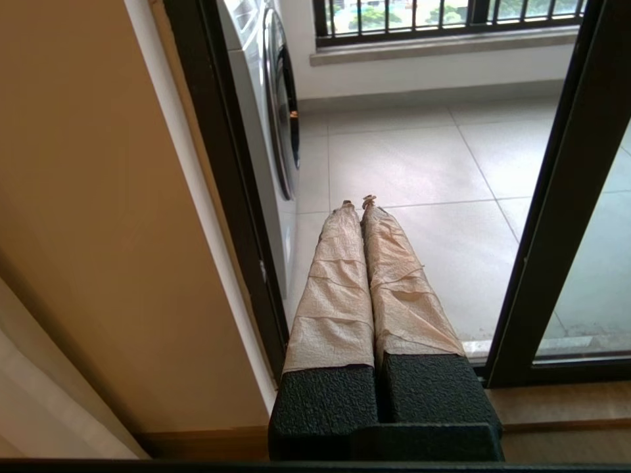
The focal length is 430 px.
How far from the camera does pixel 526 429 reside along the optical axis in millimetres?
853

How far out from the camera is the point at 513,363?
855 millimetres

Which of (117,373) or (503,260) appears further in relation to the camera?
(503,260)

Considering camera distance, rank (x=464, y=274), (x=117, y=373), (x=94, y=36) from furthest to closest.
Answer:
(x=464, y=274) > (x=117, y=373) > (x=94, y=36)

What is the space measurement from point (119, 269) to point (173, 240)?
3.32 inches

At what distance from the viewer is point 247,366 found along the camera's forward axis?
650 mm

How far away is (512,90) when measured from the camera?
1.811 metres

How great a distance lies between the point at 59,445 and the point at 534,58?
1.972 metres

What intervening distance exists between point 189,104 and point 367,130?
4.459ft

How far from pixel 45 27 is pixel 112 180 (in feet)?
0.473

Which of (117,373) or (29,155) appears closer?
(29,155)

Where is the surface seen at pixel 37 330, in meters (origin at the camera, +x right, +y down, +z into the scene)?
(-0.331, 0.112, 0.512)

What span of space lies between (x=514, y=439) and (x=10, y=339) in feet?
2.880

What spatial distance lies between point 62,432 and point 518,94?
194.4 cm

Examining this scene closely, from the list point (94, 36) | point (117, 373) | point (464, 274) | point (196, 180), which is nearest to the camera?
point (94, 36)

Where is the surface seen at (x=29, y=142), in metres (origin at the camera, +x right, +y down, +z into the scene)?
(-0.269, -0.088, 0.408)

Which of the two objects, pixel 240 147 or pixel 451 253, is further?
pixel 451 253

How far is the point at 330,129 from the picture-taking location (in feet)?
5.866

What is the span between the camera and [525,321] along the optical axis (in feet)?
2.538

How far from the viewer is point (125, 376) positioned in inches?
25.66

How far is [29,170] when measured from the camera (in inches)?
16.81

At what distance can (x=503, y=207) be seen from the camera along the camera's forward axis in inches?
52.71

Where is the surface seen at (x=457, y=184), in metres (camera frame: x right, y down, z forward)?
(0.482, -0.175, 1.444)
